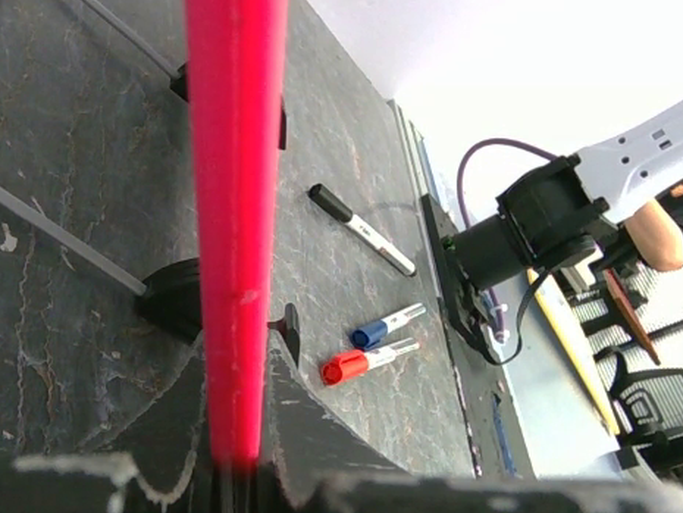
Estimate the distance between the camera and pixel (109, 153).
A) 0.262m
B) 0.480m
Answer: A
Could you figure out which of pixel (538, 391) and pixel (457, 144) is farther away?
A) pixel (538, 391)
B) pixel (457, 144)
Answer: B
What's the distance from my viewpoint to pixel (600, 93)?
A) 0.631m
B) 0.435m
C) 0.916m
Answer: C
